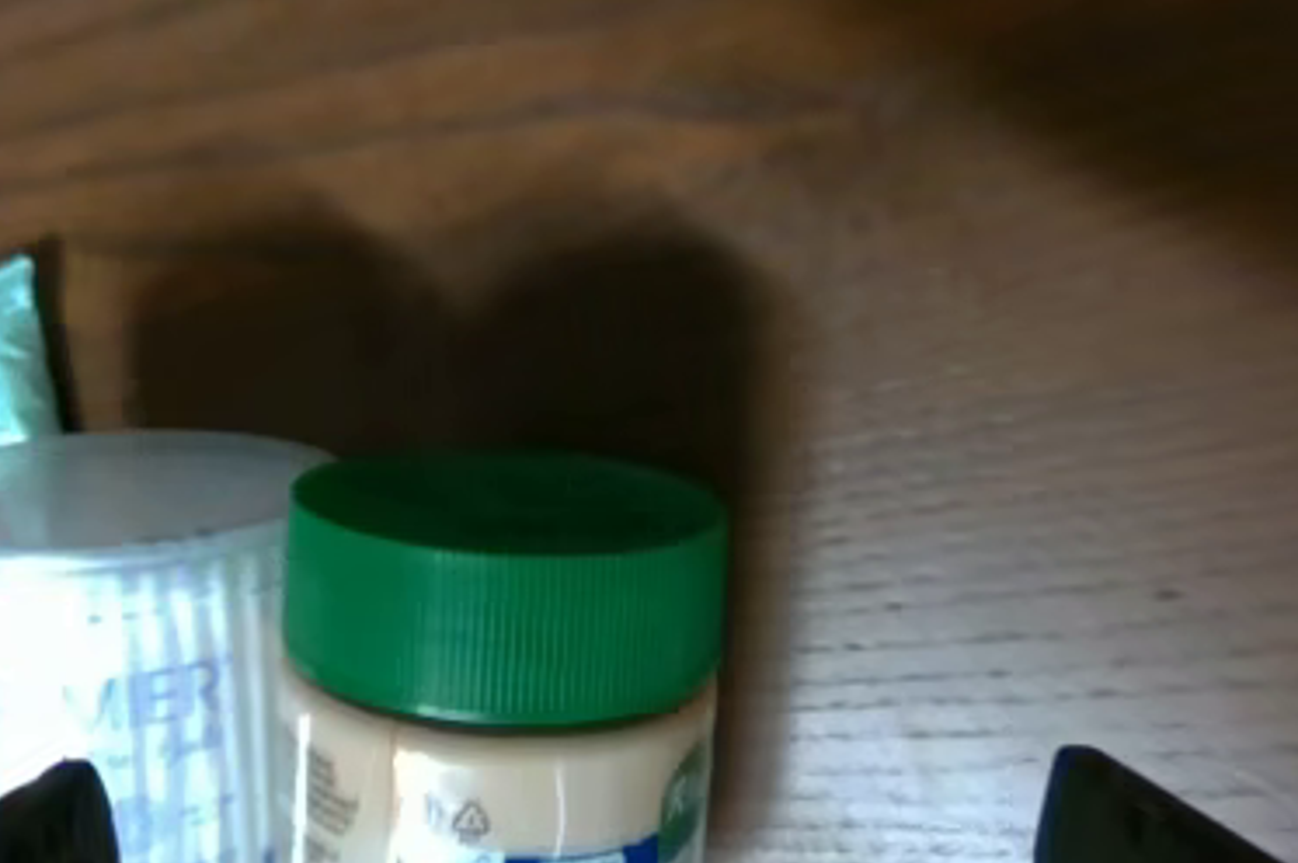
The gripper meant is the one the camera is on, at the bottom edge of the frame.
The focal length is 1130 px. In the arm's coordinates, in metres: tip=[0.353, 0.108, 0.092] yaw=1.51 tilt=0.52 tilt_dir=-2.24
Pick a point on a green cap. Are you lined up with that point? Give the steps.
Green cap: pixel (502, 600)
Where the gripper would land: (826, 575)
Gap right in the image ≈ -0.026 m
Gap up in the image ≈ 0.007 m (measured parallel to the ground, though from here the point appears below the landing spot)
Image right, in the arm's axes = (cos(yaw), sin(yaw)) = (cos(1.51), sin(1.51)) = (0.061, 0.998)
Image up, in the arm's axes = (-sin(yaw), cos(yaw)) = (-0.998, 0.061)
Move = gap right × image right + gap up × image up = -0.026 × (0.061, 0.998) + 0.007 × (-0.998, 0.061) = (-0.009, -0.026) m
Target = tip + move = (0.353, 0.108) + (-0.009, -0.026) = (0.344, 0.082) m
Length of the move = √((-0.009)² + (-0.026)²) = 0.028 m
Lined up (within 0.02 m)? 0.028 ≥ 0.02, so no
